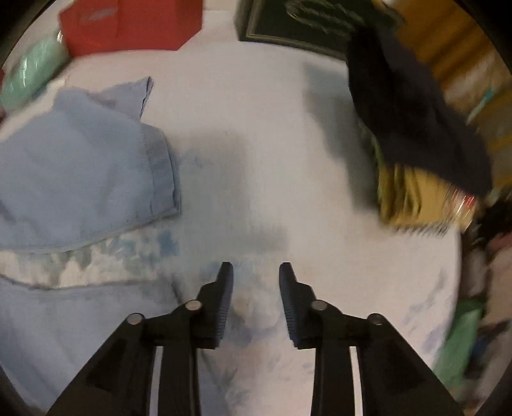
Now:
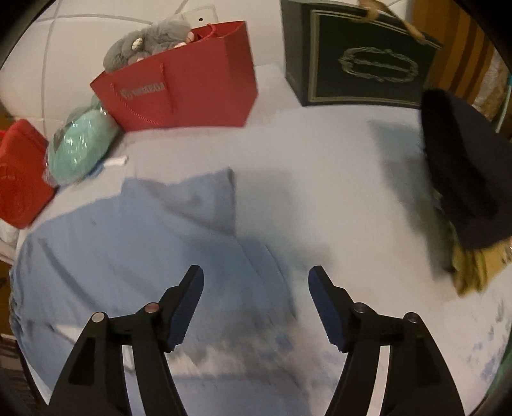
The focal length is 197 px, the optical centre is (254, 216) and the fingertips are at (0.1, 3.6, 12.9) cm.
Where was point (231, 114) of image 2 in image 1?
[170, 39]
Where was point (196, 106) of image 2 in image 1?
[139, 30]
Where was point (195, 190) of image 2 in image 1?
[114, 95]
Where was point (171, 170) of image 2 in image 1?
[101, 83]
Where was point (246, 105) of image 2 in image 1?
[185, 32]
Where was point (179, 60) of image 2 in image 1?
out of view
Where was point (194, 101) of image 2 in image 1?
[139, 26]
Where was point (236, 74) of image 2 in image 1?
[182, 5]
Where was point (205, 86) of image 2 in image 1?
[152, 12]
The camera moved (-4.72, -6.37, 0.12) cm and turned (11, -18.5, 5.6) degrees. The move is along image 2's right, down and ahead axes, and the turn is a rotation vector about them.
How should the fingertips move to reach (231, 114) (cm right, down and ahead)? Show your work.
In image 1: (170, 39)
Lens distortion: too large to triangulate
Depth by eye ≈ 25.2 cm
Right of the camera ≈ -3.2 cm
Down from the camera ≈ -14.6 cm
From the fingertips = (right, down, depth) - fingertips = (-3.2, -14.6, 25.2) - (0.1, 3.6, 12.9) = (-3.3, -18.2, 12.3) cm
Between the fingers? no
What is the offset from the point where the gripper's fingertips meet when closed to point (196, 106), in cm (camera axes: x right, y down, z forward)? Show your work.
In image 1: (139, 30)
Lens distortion: too large to triangulate
Depth by eye ≈ 24.9 cm
Right of the camera ≈ -8.6 cm
Down from the camera ≈ -16.4 cm
From the fingertips = (right, down, depth) - fingertips = (-8.6, -16.4, 24.9) - (0.1, 3.6, 12.9) = (-8.7, -20.0, 12.0) cm
Between the fingers? no
